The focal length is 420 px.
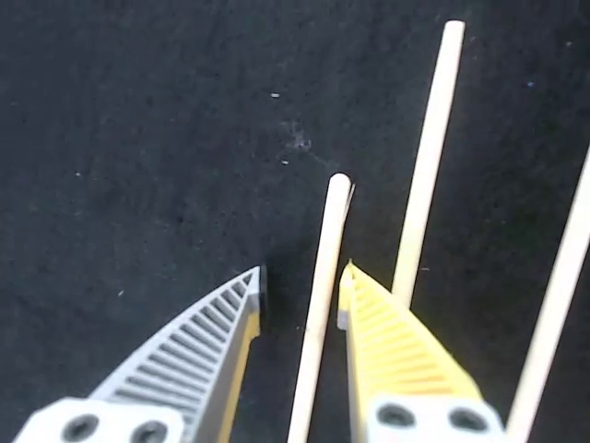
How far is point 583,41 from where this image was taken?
0.13 m

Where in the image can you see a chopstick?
(318, 305)

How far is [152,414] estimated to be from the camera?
0.07m

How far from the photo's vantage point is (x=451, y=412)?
0.08m

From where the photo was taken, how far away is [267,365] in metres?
0.16

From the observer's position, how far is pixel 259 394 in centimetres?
16.8

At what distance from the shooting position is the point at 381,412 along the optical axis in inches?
3.02
